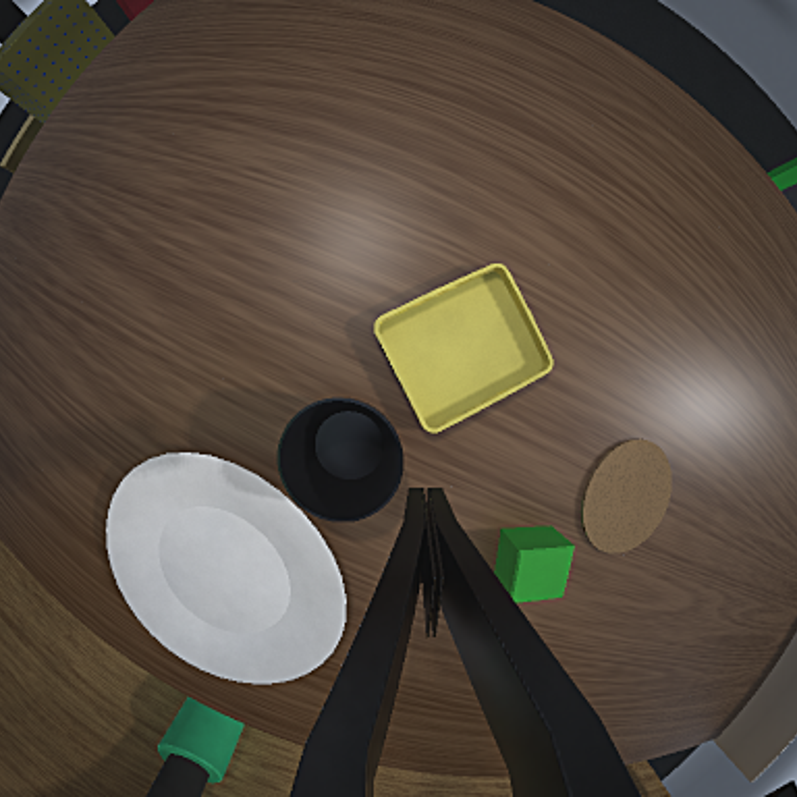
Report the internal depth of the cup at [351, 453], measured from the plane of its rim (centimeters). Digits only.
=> 4.7
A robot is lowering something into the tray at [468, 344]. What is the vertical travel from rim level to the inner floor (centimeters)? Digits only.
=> 1.0
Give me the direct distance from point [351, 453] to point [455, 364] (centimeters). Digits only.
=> 8.5
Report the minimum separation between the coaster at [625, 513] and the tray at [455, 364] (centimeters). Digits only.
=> 8.0
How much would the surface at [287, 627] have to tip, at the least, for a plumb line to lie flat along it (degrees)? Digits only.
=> 69
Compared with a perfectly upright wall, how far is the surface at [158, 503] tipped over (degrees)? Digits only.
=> 66
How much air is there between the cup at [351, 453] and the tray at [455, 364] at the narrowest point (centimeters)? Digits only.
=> 1.9
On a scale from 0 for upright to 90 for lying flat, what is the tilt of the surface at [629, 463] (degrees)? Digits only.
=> 90
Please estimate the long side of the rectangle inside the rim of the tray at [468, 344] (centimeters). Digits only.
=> 8.8
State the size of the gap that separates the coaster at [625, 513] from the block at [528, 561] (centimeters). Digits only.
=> 2.6
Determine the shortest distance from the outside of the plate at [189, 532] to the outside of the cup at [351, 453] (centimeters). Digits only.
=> 1.7
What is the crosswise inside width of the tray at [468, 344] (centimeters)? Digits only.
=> 7.2
